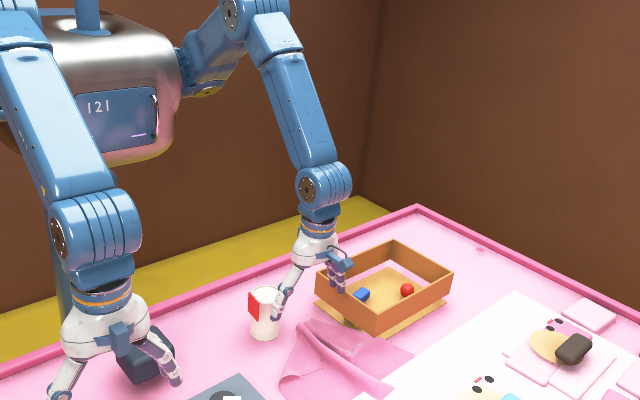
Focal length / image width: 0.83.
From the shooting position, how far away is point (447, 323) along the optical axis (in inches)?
43.19

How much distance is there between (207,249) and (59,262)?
1.382 metres

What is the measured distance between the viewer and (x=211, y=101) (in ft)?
7.893

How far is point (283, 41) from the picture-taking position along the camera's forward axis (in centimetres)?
84.2

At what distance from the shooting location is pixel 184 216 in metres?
2.551

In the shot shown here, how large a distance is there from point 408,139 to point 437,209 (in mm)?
424

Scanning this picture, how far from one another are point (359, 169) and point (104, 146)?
7.883 ft

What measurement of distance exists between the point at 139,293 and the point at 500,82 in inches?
74.98

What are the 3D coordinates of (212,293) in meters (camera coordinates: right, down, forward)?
(-0.223, 0.194, 1.108)

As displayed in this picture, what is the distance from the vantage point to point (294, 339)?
3.323 ft

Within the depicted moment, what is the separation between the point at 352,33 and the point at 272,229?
3.726 ft

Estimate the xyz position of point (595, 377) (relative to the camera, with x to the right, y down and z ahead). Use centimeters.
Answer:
(50.4, 32.5, 97.5)

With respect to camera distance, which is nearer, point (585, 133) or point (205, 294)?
point (205, 294)

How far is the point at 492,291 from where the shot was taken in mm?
1215

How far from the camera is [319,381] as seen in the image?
92.2 cm

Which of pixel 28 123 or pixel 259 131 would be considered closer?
pixel 28 123

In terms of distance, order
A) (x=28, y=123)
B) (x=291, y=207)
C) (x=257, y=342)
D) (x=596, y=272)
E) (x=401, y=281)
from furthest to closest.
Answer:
(x=291, y=207)
(x=596, y=272)
(x=401, y=281)
(x=257, y=342)
(x=28, y=123)

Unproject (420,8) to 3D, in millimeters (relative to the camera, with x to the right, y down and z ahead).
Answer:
(516, -983, 2738)

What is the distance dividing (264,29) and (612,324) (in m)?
0.943

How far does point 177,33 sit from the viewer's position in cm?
217.2

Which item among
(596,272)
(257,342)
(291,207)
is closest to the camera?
(257,342)

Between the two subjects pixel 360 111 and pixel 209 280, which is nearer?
pixel 209 280

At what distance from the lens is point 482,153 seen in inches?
105.16
